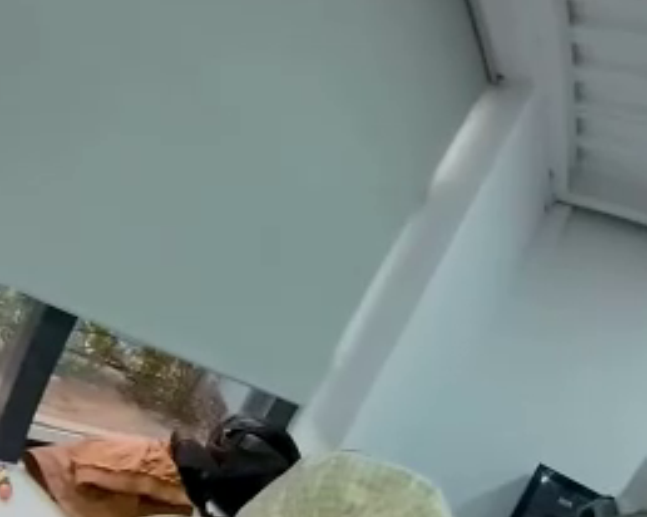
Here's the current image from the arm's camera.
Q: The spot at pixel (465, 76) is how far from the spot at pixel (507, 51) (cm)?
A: 28.4 cm.
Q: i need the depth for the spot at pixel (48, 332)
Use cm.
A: 75.1 cm.
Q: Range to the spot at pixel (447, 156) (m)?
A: 1.723 m.
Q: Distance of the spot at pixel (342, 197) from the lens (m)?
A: 1.291 m.
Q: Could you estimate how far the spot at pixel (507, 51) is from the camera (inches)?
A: 66.7 in.
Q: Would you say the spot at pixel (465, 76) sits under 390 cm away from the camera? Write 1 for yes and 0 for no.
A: 1
